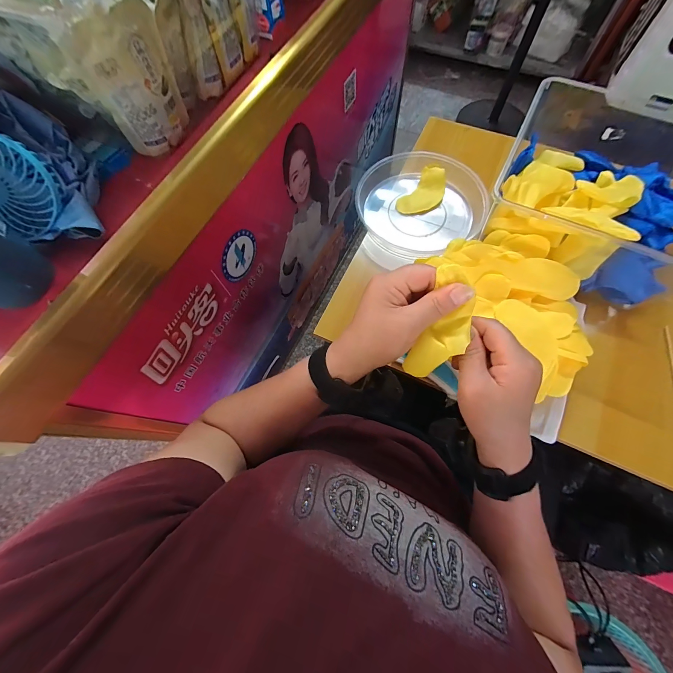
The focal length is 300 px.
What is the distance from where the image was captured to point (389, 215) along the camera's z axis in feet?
1.886

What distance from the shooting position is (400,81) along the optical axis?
858 millimetres

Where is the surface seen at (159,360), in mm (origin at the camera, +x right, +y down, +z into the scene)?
(-258, 35, 437)

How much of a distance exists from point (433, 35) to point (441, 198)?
4.600 ft

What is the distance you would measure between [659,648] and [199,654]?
1103 millimetres

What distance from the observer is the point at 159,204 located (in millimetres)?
328

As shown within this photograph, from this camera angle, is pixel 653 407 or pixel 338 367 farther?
pixel 653 407

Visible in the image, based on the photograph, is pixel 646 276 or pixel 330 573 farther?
pixel 646 276

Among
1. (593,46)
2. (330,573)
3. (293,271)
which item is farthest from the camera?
(593,46)

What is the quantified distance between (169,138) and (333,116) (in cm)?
37.6

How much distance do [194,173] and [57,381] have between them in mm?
265

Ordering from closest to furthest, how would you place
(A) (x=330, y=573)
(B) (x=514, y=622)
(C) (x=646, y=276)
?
(A) (x=330, y=573) → (B) (x=514, y=622) → (C) (x=646, y=276)

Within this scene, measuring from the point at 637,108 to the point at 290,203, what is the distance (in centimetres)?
100.8

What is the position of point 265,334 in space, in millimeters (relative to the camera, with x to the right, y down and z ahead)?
(-172, -5, 732)

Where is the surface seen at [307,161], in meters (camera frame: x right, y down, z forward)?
(-0.056, -0.340, 0.582)

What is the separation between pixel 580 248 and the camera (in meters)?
0.436

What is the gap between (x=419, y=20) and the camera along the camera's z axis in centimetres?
134.8

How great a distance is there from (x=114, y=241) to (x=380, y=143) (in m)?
0.885

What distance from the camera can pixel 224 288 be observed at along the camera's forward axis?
1.667 ft

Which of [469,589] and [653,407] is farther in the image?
[653,407]

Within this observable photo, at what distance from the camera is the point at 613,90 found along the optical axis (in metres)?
0.845

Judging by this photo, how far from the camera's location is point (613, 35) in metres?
1.083

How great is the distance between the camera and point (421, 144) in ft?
2.107
